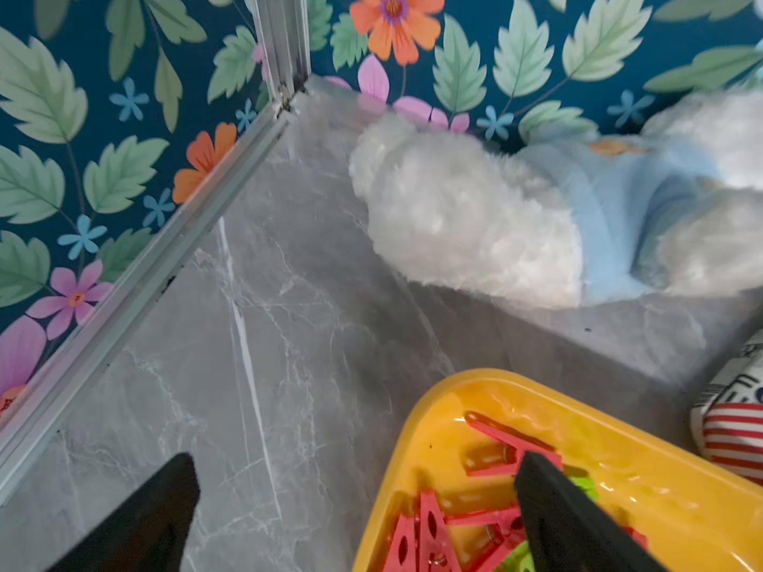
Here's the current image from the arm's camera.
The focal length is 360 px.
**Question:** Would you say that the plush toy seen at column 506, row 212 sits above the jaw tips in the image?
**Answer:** yes

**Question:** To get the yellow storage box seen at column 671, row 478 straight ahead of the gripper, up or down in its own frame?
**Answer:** down

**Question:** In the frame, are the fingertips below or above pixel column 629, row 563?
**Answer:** above

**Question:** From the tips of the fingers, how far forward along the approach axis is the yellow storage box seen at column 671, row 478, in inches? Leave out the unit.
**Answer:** 2.3

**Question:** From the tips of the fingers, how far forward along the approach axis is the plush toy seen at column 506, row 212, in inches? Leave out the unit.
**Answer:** 4.3

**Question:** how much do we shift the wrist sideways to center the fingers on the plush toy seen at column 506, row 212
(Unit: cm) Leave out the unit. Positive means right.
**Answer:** 7.1

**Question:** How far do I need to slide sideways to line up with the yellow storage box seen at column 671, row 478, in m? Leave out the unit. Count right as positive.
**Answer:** 0.162

